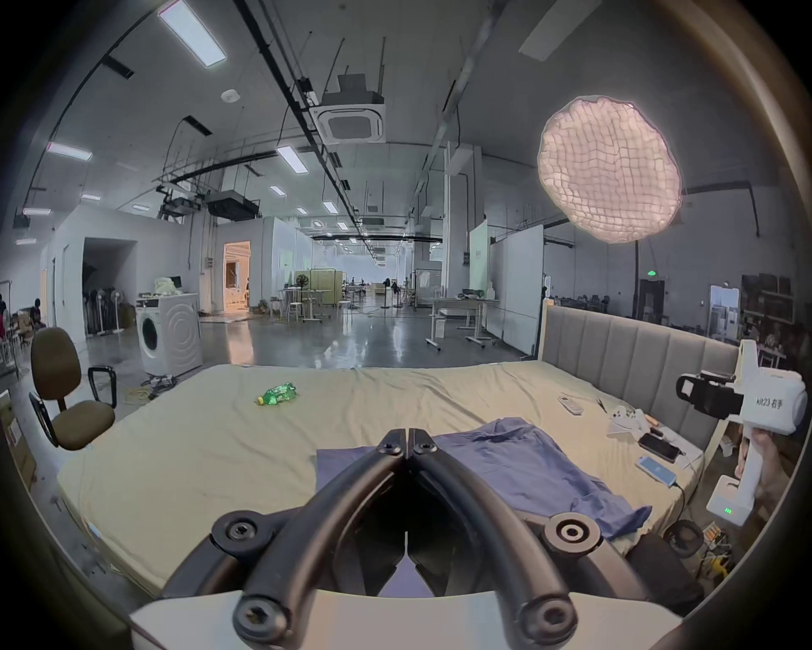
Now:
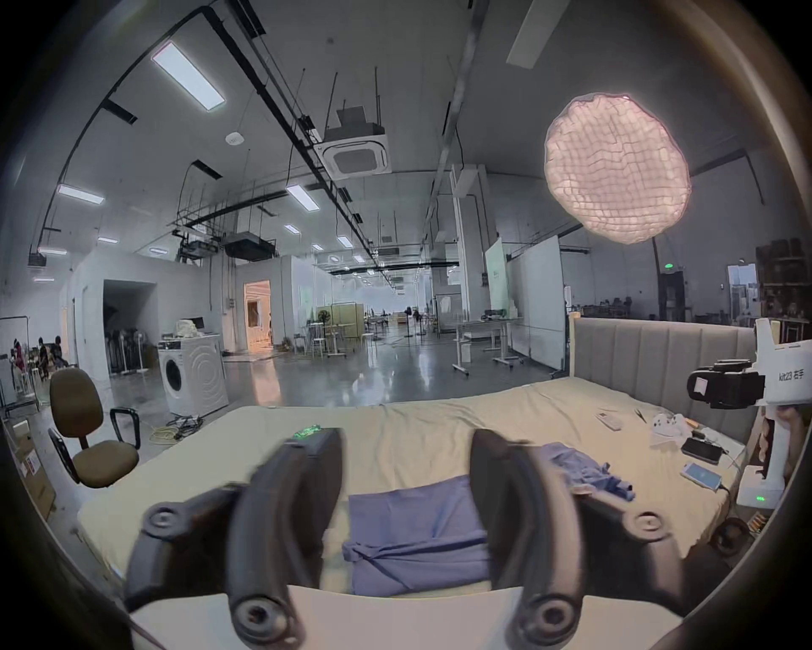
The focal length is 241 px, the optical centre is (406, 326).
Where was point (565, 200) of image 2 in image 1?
[554, 191]
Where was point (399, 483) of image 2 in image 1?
[365, 440]
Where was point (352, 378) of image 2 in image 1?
[326, 344]
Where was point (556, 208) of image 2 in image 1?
[545, 199]
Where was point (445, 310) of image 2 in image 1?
[424, 285]
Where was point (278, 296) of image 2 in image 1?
[258, 258]
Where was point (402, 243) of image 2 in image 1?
[388, 214]
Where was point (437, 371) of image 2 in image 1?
[410, 344]
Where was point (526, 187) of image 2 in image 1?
[519, 174]
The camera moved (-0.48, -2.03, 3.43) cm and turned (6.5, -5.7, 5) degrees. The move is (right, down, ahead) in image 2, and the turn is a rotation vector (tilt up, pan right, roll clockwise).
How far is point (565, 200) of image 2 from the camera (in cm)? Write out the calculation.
In image 1: (554, 191)
Lens distortion: too large to triangulate
Depth by eye ~ 110.7 cm
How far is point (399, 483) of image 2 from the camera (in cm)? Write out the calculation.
In image 1: (365, 440)
Lens distortion: too large to triangulate
Depth by eye ~ 56.0 cm
